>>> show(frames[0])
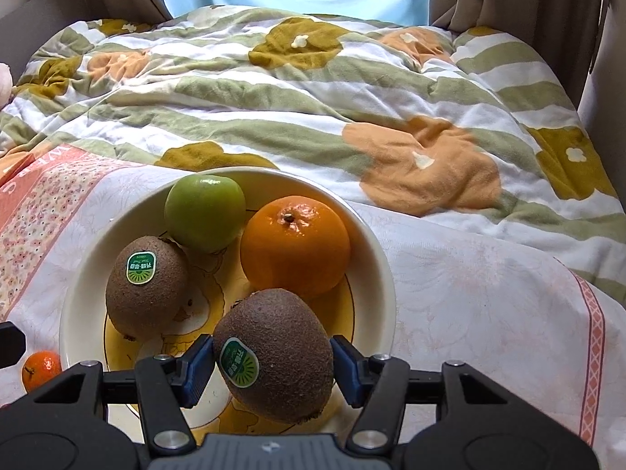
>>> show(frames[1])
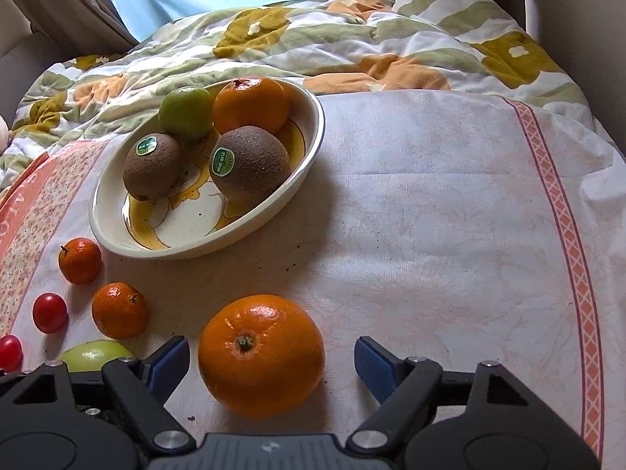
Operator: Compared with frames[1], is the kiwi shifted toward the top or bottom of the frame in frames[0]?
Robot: Bottom.
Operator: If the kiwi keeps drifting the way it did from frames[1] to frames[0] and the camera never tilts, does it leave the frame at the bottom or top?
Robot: Bottom.
